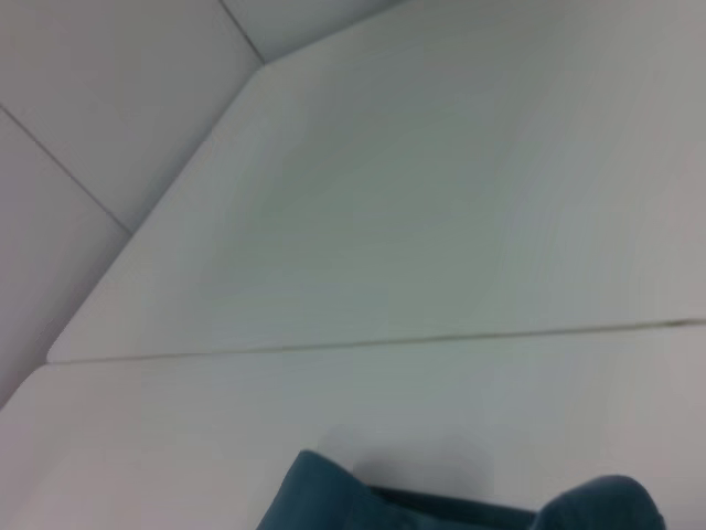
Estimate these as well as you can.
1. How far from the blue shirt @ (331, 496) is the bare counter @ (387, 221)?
roughly 0.283 m
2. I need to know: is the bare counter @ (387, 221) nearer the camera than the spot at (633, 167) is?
no
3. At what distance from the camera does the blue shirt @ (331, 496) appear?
roughly 0.343 m
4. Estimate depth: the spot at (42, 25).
roughly 0.859 m
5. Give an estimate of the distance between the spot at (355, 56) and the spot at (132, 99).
roughly 0.323 m
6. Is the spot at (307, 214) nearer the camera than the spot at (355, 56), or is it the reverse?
the spot at (307, 214)
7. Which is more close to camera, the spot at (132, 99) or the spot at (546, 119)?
the spot at (546, 119)
